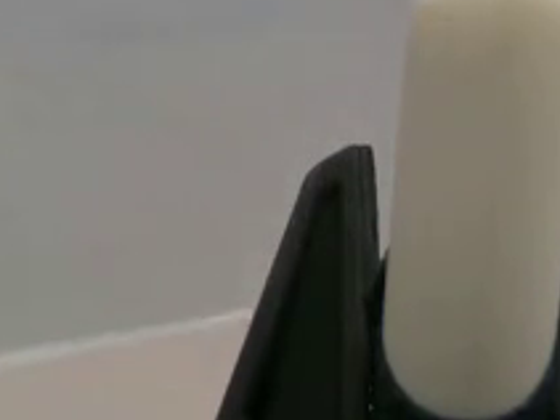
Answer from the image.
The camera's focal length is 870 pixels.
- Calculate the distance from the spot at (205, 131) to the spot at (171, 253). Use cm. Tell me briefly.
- Measured point to point, the spot at (205, 131) and the spot at (171, 253) are 10.4 cm apart.
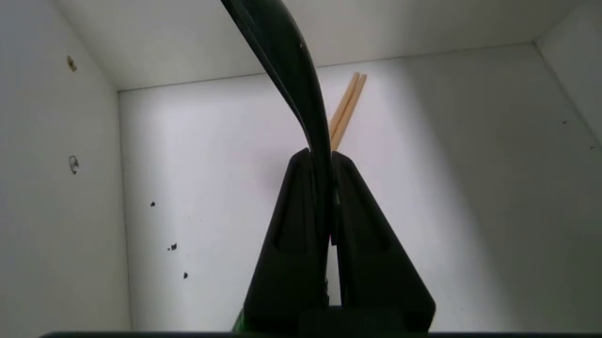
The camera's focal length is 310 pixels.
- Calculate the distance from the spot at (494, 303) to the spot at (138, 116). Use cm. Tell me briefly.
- Measured point to point, the spot at (494, 303) and the spot at (138, 116) are 29.5 cm apart.
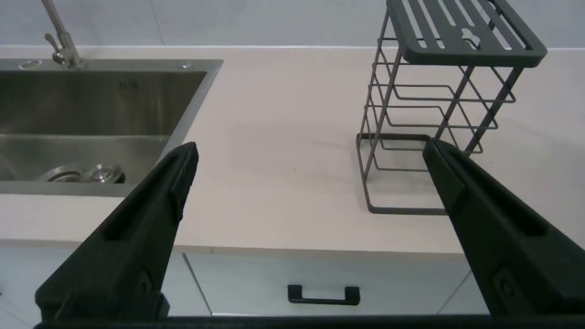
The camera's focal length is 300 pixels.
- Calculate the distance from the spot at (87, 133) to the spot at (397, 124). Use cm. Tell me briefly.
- Measured point to point, the spot at (87, 133) and the spot at (397, 124) are 72.8 cm apart.
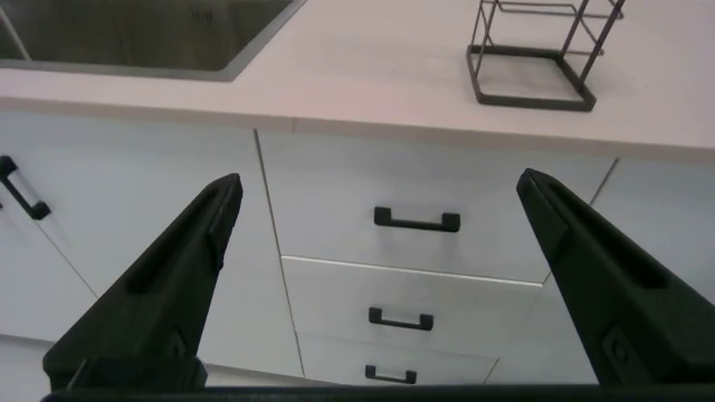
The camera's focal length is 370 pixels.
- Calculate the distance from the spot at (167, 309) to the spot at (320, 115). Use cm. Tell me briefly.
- Measured point to point, the spot at (167, 309) and the spot at (320, 115) are 27.6 cm apart.
